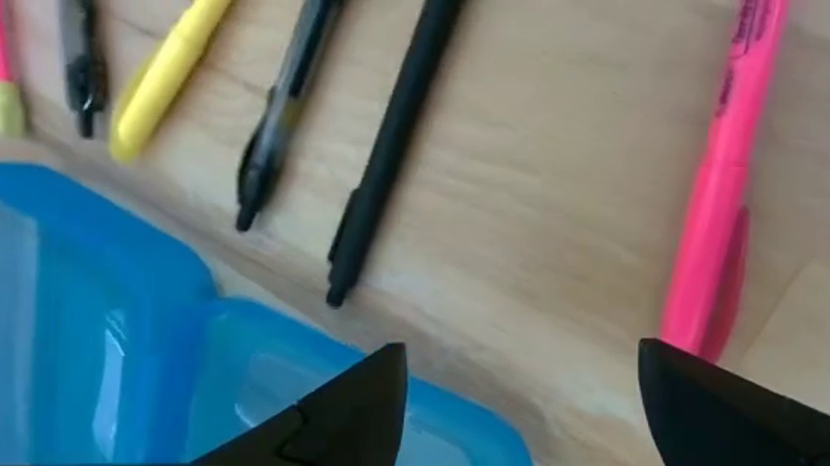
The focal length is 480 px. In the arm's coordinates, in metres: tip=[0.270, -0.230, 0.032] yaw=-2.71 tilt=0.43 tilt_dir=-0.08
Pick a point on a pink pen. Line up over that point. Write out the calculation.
Pink pen: pixel (720, 192)
Going straight down, the gripper lands at: (558, 314)
Gap right in the picture: about 0.042 m
Gap up in the picture: about 0.037 m
Picture right, in the arm's axes = (cos(yaw), sin(yaw)) = (cos(-2.71), sin(-2.71)) = (-0.908, -0.418)
Picture up, in the arm's axes = (-sin(yaw), cos(yaw)) = (0.418, -0.908)
Move = gap right * picture right + gap up * picture up = 0.042 * (-0.908, -0.418) + 0.037 * (0.418, -0.908) = (-0.023, -0.051) m
Target = tip + move = (0.270, -0.230) + (-0.023, -0.051) = (0.247, -0.281) m
Distance to move = sqrt((-0.023)^2 + (-0.051)^2) = 0.056 m
Lined up already (within 0.02 m)? 0.056 >= 0.02, so no
